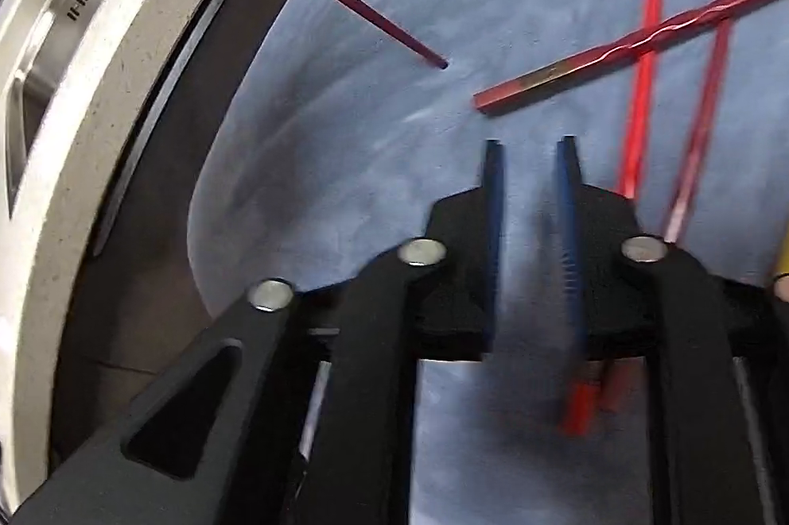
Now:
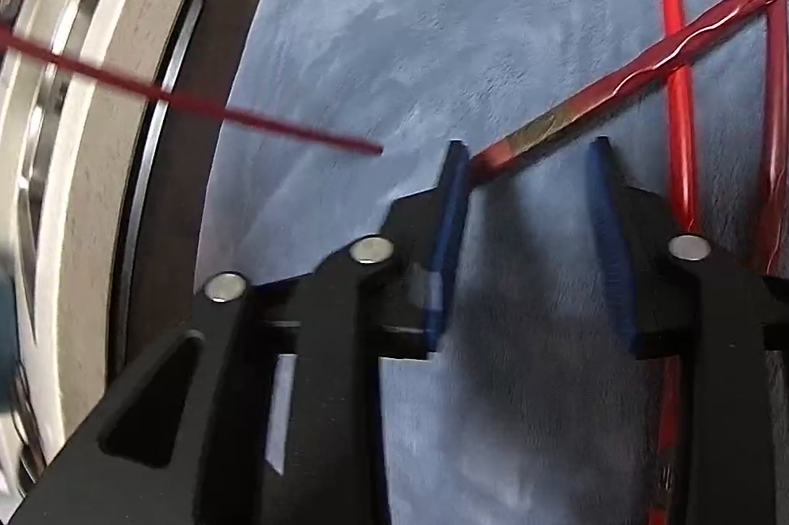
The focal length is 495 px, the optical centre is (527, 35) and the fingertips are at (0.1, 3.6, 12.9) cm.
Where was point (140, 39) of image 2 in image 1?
out of view
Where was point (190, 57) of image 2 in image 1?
out of view
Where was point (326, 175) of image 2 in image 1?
[358, 97]
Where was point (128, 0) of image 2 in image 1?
out of view
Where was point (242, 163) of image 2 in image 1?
[277, 79]
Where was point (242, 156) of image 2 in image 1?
[278, 74]
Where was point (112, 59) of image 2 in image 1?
out of view
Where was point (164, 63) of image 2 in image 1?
out of view
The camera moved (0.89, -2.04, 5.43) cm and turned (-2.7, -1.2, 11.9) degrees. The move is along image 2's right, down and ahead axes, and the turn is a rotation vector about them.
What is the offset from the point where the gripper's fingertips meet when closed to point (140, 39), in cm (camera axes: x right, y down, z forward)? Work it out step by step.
Match in image 1: out of view, so can't triangulate
Estimated depth ≈ 23.5 cm
Right of the camera ≈ -23.8 cm
Down from the camera ≈ 0.2 cm
From the fingertips = (right, down, depth) - fingertips = (-23.8, 0.2, 23.5) - (0.1, 3.6, 12.9) = (-23.9, -3.4, 10.6) cm
Would the fingertips close on that exact spot? no
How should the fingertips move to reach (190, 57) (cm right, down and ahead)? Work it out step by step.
Match in image 1: out of view, so can't triangulate
Estimated depth ≈ 26.7 cm
Right of the camera ≈ -21.9 cm
Down from the camera ≈ 1.4 cm
From the fingertips = (right, down, depth) - fingertips = (-21.9, 1.4, 26.7) - (0.1, 3.6, 12.9) = (-22.0, -2.2, 13.8) cm
Would the fingertips close on that exact spot? no
